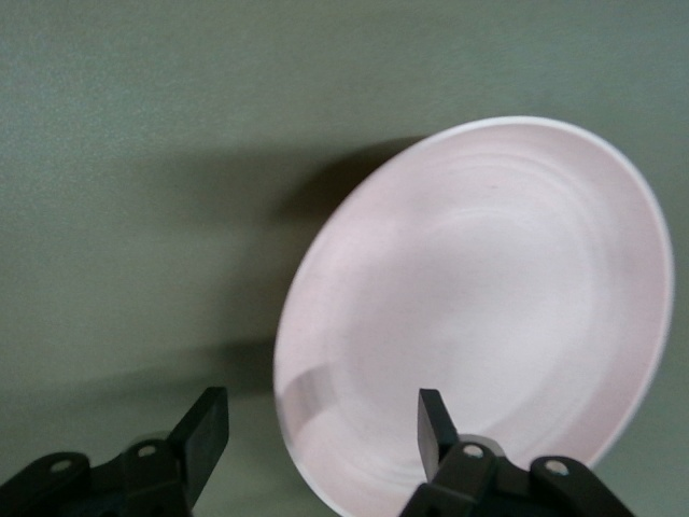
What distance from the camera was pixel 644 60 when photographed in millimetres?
200

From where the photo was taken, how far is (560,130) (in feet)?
0.533

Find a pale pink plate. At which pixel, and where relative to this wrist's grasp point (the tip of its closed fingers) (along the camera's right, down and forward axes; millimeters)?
(474, 312), offset (73, -38, 42)

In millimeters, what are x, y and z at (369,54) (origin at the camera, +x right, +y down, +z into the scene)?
(9, -83, 165)

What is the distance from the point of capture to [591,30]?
0.618 ft

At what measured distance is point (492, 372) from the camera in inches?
8.59

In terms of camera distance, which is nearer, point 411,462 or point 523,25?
point 523,25

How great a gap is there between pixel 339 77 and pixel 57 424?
18.0 centimetres

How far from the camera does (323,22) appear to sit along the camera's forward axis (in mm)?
158

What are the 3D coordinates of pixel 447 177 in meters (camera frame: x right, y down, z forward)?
(0.044, -0.038, 0.183)

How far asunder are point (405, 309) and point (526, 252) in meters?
0.068

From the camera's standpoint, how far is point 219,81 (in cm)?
15.3

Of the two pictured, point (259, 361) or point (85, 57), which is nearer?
point (85, 57)

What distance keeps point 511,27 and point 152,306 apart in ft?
0.626

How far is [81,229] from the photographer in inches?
6.03

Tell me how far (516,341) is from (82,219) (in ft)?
0.673

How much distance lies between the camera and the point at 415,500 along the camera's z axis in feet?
0.280

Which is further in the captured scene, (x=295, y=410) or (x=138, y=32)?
(x=295, y=410)
